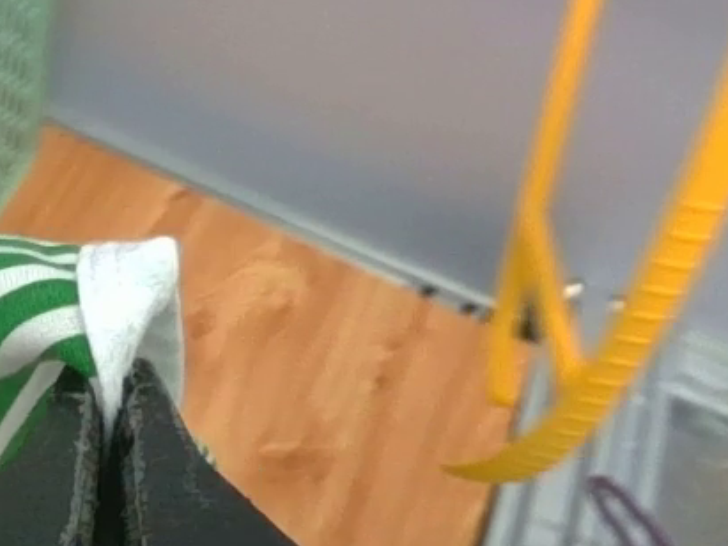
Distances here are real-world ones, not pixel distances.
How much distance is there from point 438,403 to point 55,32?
350mm

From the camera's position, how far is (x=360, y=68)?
715mm

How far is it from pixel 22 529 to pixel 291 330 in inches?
26.13

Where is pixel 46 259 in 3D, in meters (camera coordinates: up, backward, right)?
(0.002, -0.151, -0.043)

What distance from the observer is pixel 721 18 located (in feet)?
2.098

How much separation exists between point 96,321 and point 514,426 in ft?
2.073

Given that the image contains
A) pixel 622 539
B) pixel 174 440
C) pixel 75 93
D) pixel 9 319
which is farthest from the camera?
pixel 75 93

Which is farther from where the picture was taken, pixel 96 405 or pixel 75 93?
pixel 75 93

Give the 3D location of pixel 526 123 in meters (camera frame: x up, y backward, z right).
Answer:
(0.090, -0.720, 0.092)

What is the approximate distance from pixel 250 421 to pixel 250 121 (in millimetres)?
204

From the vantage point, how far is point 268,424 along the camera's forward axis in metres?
0.706

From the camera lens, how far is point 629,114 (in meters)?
0.706

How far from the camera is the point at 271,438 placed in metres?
0.701

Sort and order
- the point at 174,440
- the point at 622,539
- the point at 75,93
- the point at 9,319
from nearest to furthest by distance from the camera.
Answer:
the point at 174,440, the point at 9,319, the point at 622,539, the point at 75,93

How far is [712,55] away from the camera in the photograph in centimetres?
65.9

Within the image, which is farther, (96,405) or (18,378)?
(18,378)

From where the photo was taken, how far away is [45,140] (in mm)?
779

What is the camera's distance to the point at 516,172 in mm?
751

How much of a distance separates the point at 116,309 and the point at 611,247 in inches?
26.90

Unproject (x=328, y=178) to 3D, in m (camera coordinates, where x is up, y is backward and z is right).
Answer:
(0.065, -0.793, -0.027)

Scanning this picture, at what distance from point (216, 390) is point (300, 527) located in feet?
0.319

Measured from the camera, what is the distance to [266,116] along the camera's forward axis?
0.763m
